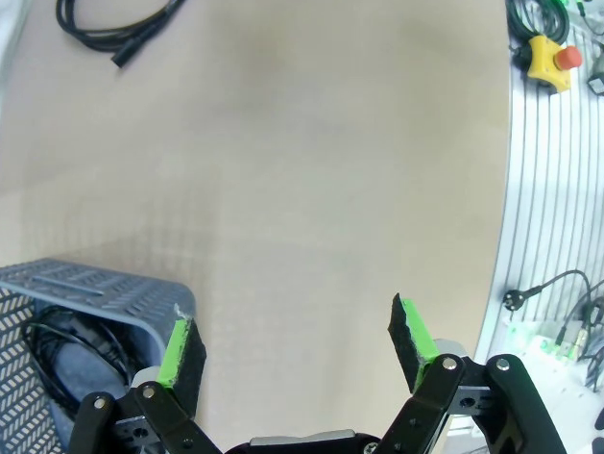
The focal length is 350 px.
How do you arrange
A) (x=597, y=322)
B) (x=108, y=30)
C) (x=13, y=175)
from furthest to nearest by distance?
(x=597, y=322) → (x=13, y=175) → (x=108, y=30)

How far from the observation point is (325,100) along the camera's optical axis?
0.317 meters

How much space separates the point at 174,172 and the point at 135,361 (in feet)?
0.636

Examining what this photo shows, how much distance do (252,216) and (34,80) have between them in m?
0.311

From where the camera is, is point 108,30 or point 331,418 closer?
point 108,30

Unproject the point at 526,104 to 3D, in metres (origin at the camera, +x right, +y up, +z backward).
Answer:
(0.376, 0.207, -0.474)

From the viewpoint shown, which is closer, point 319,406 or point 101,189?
point 101,189

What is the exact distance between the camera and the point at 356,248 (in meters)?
0.333

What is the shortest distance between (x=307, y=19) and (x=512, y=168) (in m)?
0.390

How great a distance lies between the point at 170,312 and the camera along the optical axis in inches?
9.78

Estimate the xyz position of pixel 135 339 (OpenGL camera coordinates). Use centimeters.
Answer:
(-17.2, -11.5, -32.0)

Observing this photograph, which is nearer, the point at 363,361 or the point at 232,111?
the point at 232,111

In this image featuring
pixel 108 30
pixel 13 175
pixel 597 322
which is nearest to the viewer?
pixel 108 30

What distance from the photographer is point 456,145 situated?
0.329 metres

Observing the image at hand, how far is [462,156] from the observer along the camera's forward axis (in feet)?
1.085

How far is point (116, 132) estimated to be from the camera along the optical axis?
0.307 meters

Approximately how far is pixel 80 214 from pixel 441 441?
1.649 feet

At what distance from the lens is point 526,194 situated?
48.7 centimetres

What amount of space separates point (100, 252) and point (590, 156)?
0.794m

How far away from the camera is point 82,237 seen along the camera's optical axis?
315 mm

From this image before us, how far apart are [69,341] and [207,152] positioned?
26.6cm

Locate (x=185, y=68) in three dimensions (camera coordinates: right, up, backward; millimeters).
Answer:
(-114, 155, -306)

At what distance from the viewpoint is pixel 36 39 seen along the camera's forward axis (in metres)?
0.285
